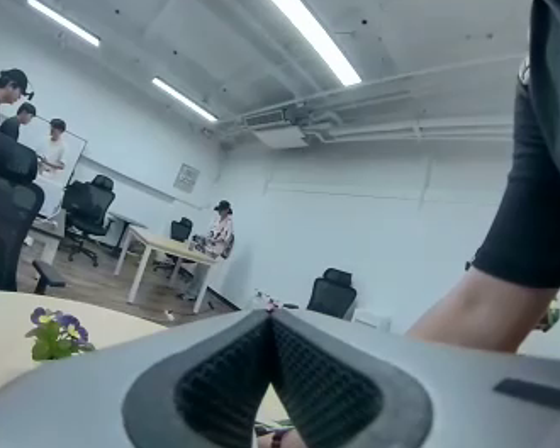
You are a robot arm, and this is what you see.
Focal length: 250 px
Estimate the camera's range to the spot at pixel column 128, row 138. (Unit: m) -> 4.29 meters
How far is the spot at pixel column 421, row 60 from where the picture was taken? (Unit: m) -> 2.54 meters
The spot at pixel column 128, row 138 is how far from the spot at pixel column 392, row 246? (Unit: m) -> 4.89 meters
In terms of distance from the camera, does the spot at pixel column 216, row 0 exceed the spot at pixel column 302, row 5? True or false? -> true
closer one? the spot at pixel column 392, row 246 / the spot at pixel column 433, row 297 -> the spot at pixel column 433, row 297
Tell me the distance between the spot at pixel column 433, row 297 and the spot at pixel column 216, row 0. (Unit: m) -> 4.18 meters
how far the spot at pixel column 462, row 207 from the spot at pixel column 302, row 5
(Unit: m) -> 2.61 meters
